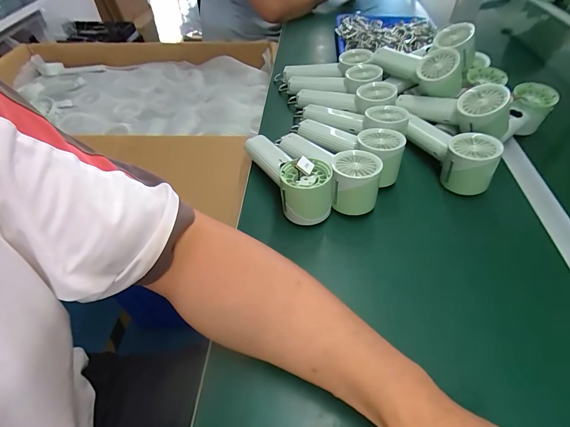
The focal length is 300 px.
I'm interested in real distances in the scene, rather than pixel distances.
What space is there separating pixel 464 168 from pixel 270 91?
0.438 m

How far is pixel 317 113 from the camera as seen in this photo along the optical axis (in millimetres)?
517

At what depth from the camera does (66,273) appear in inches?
8.58

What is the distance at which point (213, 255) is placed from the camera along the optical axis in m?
0.275

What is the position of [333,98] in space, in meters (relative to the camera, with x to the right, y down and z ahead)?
(0.086, -0.203, 0.536)

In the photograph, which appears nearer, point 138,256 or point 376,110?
point 138,256

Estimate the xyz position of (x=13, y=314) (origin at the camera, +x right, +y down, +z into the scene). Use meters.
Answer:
(-0.179, 0.067, 0.200)

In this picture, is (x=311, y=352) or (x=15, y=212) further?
(x=311, y=352)

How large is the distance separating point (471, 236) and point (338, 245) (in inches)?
6.59

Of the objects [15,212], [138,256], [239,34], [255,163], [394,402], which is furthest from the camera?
[239,34]

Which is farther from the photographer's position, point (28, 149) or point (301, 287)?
point (301, 287)

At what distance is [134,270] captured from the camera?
0.260m

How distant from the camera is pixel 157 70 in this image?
883mm

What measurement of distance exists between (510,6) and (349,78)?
3.853 ft

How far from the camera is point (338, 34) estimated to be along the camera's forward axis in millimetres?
736

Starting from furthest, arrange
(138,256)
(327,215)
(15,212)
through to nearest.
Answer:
(327,215) > (138,256) > (15,212)

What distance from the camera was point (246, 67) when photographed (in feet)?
2.807

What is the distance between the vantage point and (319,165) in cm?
38.3

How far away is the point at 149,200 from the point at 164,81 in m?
0.723

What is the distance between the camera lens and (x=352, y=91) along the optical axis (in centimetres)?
52.8

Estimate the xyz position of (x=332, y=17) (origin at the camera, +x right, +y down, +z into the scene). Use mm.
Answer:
(137, -570, 885)

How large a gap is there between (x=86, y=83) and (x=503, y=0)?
1454mm

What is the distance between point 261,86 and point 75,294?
0.718 m
